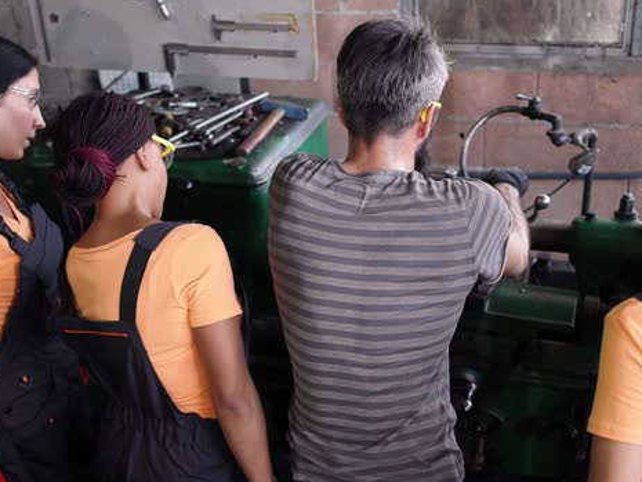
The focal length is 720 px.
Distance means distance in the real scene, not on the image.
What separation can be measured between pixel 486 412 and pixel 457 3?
151cm

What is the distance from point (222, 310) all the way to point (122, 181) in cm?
28

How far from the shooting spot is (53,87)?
2890 millimetres

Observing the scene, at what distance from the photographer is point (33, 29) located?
8.87 ft

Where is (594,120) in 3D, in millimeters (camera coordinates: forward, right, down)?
(2386, 933, -410)

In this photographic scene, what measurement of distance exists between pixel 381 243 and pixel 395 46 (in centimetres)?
29

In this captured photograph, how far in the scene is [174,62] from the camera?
251 cm

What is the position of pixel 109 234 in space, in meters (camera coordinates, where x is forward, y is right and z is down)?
(1.21, -0.35, -0.01)

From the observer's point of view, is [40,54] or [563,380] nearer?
[563,380]

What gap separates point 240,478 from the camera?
4.51ft

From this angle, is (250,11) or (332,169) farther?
(250,11)

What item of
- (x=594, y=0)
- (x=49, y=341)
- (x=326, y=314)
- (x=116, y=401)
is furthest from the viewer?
(x=594, y=0)

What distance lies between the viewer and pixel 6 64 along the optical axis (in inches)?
57.2

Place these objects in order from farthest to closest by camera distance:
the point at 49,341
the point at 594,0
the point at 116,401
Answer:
the point at 594,0 > the point at 49,341 > the point at 116,401

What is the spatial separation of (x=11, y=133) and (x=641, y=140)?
1.92 meters

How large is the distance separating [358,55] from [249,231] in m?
0.92

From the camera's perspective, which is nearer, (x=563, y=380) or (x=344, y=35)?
(x=563, y=380)

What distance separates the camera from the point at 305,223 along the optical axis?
106 centimetres

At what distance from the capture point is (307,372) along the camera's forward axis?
3.78 ft

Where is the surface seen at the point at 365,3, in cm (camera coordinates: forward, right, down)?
(246, 15, -82)

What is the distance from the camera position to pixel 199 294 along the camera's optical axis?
115cm

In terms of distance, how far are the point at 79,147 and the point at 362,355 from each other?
1.87ft

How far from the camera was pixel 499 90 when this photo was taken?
245 cm
